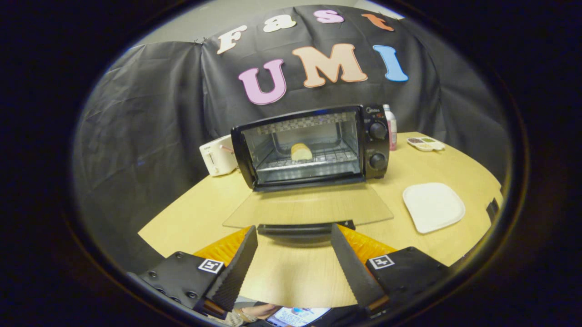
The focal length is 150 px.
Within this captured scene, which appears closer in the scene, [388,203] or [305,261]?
[305,261]

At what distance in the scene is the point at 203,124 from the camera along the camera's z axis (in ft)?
2.80

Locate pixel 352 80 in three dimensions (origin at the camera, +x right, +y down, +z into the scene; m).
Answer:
(0.300, -0.531, 0.599)

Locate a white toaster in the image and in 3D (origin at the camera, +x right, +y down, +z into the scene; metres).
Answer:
[217,156], at (-0.325, -0.061, 0.567)

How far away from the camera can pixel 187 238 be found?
0.763 ft

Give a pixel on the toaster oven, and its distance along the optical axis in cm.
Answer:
[313,145], 52.4 cm

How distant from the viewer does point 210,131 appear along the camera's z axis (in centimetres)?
93.4

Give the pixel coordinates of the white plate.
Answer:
(433,207)

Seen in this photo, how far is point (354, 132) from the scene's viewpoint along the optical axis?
302 mm

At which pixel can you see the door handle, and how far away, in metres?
[303,228], 0.188 metres

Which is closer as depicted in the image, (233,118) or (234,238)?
(234,238)

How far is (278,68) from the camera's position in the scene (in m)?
0.65

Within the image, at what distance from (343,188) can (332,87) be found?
62.8 cm

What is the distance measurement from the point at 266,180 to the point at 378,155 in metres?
0.28

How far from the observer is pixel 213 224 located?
284mm

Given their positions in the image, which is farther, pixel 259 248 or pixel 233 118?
pixel 233 118

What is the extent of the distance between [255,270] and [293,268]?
56mm

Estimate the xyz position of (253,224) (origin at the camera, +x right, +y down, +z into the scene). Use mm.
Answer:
(-81, 122, 266)

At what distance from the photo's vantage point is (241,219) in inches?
11.24

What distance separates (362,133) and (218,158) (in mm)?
550

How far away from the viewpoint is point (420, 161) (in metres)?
0.36
